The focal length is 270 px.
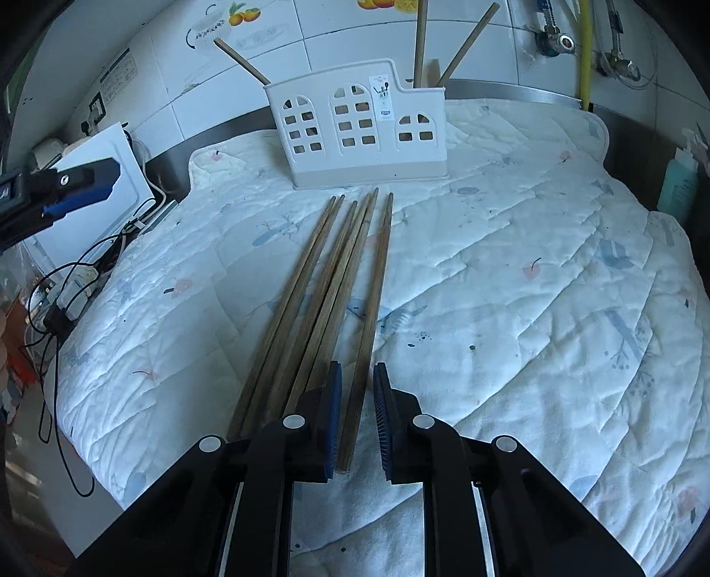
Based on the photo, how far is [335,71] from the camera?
197 millimetres

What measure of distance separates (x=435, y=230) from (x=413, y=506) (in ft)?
0.62

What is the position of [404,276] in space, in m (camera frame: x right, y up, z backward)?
(0.033, 0.016, -0.176)

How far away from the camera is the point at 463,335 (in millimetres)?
136

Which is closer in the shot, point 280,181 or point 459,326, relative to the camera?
point 459,326

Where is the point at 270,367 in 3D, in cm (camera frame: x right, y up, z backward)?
(-4.7, -3.7, -14.7)

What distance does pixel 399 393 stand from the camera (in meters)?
0.10

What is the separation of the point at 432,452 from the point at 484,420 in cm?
5.5

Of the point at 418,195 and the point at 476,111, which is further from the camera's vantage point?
the point at 476,111

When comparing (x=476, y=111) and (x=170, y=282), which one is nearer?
(x=170, y=282)

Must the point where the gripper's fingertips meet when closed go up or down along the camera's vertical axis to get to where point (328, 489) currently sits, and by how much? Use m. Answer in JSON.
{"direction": "down", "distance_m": 0.044}

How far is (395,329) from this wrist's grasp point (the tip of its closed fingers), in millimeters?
37

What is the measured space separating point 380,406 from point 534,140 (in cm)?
43.8

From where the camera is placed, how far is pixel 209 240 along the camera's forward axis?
274 mm

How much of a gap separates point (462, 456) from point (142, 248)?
1.509ft

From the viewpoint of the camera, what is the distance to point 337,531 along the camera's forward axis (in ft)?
0.27

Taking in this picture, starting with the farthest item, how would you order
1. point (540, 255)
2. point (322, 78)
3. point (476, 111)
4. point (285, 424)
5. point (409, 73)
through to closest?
point (476, 111)
point (409, 73)
point (322, 78)
point (540, 255)
point (285, 424)

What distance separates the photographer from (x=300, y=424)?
0.08 meters

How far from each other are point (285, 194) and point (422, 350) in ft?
0.88

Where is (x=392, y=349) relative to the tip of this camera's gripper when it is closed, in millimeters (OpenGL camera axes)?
(19, 11, -12)

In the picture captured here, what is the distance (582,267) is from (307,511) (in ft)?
0.75

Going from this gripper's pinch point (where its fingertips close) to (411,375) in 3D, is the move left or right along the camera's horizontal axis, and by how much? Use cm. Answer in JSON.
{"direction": "right", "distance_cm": 2.7}

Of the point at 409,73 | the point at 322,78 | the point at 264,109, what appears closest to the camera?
the point at 322,78

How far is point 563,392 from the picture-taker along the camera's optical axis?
10.0cm

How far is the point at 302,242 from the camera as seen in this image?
22.8cm

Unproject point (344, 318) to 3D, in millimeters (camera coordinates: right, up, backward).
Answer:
(-6, -10, -162)

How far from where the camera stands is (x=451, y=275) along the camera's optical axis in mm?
169
